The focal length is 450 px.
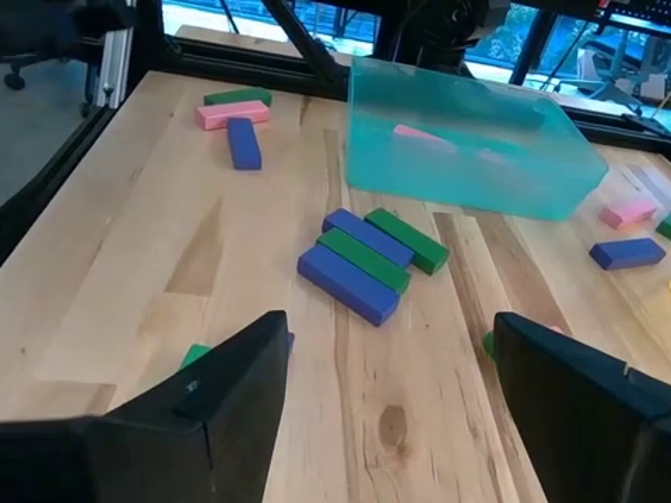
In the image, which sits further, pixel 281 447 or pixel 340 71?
pixel 340 71

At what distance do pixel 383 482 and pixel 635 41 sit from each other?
3661 millimetres

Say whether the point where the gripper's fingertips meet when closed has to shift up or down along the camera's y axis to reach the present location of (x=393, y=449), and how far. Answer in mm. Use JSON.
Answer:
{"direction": "down", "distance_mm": 91}

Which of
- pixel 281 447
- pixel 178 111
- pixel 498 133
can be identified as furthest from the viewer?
pixel 498 133

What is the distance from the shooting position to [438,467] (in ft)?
0.80

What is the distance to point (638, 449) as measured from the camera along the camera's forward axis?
59mm

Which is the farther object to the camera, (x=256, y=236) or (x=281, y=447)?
(x=256, y=236)

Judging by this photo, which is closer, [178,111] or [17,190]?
[17,190]

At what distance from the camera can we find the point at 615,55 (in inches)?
117.98

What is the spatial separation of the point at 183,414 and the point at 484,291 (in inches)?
12.93

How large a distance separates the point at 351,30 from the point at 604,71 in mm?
1823

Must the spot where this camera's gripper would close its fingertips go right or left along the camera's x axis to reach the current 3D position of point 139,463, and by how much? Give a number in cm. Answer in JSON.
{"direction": "left", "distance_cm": 3.5}

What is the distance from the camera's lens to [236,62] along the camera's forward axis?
0.58 metres

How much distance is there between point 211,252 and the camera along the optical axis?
13.44 inches

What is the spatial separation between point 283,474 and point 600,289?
1.021 feet

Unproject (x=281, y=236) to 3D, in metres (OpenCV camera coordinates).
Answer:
(-0.043, -0.012, 0.368)

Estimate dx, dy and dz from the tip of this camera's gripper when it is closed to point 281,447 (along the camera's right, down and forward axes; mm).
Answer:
(-44, 85, 132)

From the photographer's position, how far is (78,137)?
0.42 m

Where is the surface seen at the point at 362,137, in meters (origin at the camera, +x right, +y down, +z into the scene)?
(0.025, -0.101, 0.403)

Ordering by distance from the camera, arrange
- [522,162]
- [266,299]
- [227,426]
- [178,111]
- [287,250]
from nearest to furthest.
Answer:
[227,426]
[266,299]
[287,250]
[522,162]
[178,111]

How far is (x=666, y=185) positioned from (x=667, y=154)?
0.11 metres

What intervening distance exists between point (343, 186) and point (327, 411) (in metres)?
0.24

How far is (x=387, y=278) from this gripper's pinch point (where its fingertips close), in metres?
0.22

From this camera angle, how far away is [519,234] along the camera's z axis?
0.43 meters

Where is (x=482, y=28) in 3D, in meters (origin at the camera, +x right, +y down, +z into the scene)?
(0.173, -0.261, 0.521)

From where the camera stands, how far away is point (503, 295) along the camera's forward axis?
359 mm

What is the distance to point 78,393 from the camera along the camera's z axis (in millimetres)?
246
